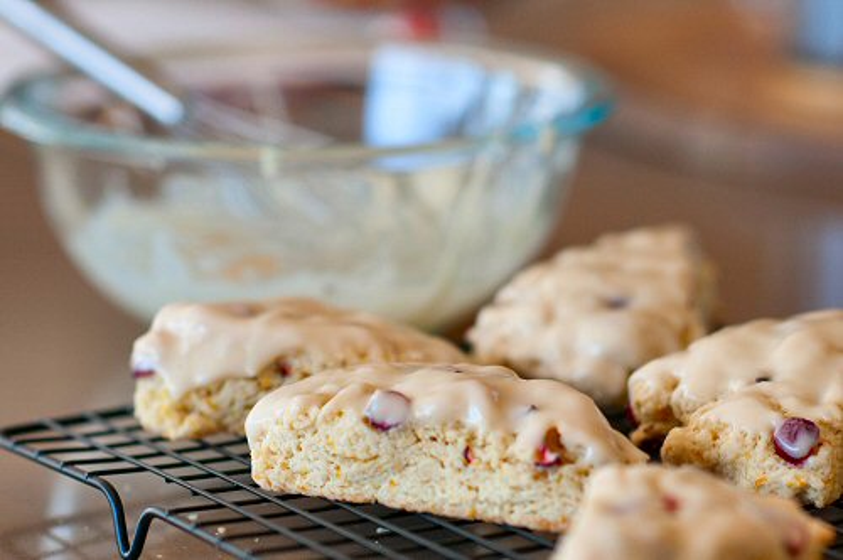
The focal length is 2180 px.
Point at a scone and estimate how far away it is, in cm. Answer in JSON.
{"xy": [435, 442], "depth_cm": 52.0}
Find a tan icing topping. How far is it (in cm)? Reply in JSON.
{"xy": [456, 405], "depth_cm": 51.7}
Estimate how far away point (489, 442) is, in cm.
51.3
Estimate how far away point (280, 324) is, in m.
0.585
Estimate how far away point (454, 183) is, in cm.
68.5
